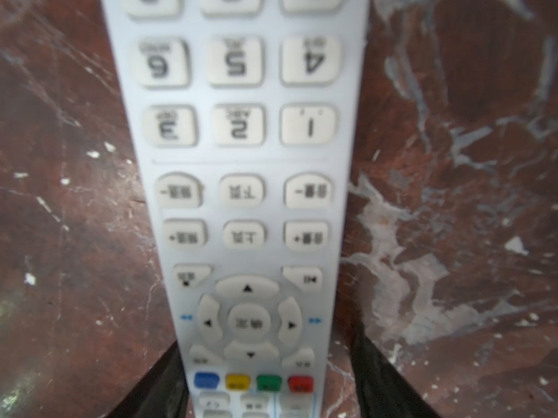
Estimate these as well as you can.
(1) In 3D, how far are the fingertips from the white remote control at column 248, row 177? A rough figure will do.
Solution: roughly 7 cm
